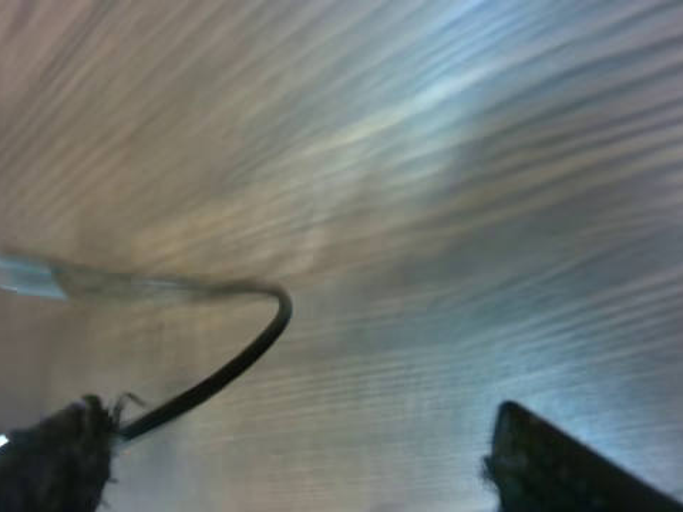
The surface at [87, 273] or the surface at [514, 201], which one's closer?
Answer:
the surface at [514, 201]
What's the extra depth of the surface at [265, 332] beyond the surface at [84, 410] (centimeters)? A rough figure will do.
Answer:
approximately 13 cm
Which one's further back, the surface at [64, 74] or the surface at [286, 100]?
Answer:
the surface at [64, 74]
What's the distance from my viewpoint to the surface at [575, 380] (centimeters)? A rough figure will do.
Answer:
approximately 17 cm
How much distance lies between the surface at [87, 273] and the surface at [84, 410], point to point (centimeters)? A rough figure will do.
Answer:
approximately 18 cm
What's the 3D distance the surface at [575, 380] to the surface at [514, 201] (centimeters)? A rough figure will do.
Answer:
approximately 7 cm
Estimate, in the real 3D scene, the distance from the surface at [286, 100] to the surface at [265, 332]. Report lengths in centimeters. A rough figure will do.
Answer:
approximately 10 cm
